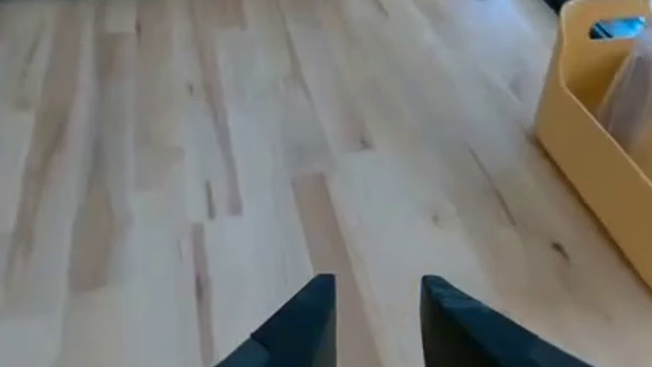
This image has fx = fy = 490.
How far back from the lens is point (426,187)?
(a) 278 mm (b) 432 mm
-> b
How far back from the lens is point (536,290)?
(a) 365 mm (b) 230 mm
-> a
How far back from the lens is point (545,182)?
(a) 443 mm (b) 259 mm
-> a
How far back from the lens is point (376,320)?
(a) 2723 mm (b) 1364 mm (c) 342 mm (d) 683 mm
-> c
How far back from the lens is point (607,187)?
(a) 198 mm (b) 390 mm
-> b
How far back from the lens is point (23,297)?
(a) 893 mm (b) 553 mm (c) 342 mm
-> c
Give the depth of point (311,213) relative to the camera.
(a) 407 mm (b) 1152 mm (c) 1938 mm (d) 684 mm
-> a
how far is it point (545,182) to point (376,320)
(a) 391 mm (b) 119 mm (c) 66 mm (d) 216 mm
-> d
